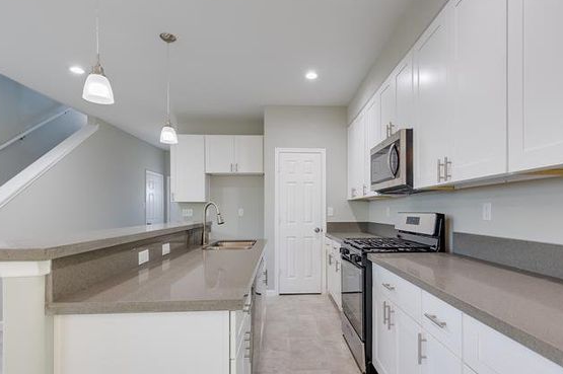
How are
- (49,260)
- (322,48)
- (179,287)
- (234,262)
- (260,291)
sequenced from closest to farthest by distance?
(49,260), (179,287), (234,262), (260,291), (322,48)

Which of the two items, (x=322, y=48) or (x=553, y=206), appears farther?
(x=322, y=48)

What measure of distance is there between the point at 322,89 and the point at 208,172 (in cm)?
213

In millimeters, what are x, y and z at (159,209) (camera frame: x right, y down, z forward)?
(-3033, 588, 8239)

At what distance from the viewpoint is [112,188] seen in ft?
19.8

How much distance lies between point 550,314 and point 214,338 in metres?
1.10

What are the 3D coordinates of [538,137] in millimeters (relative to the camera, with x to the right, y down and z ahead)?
(940, -178, 1205)

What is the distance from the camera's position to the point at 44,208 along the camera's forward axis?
425 cm

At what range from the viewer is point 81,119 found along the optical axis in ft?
22.8

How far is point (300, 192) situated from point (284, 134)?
34.4 inches

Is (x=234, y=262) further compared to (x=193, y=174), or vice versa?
(x=193, y=174)

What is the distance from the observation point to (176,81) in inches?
161

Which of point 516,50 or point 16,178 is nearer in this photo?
point 516,50

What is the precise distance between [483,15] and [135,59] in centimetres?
318

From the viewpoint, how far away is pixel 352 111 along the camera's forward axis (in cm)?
448

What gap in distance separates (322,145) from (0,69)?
12.9 ft

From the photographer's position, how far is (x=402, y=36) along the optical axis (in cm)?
273

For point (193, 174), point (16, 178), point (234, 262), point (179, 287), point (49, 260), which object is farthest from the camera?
point (193, 174)

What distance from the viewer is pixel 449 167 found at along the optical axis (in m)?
1.81

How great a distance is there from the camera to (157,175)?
8.16 meters

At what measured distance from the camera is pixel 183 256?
7.97 feet

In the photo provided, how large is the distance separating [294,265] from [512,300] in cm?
371

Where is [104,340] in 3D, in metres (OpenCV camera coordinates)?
(-0.66, 0.58, 1.20)
